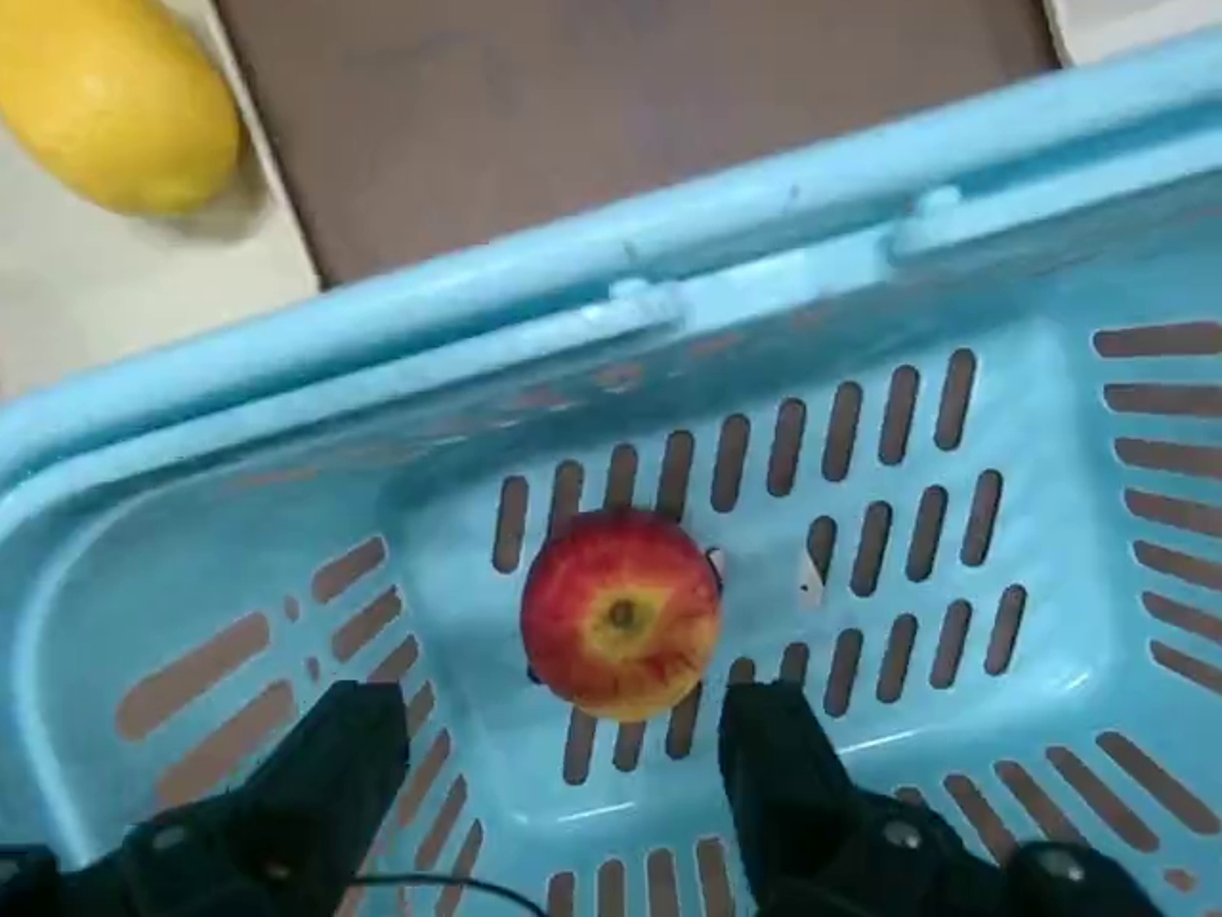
- Determine the physical width of the red apple. (in cm)
= 6.2
- Please tell me the depth of the white tray at 100,287 as seen from the camera. (in cm)
= 27.4
- What's the camera depth reading for the light blue basket, in cm?
= 21.2
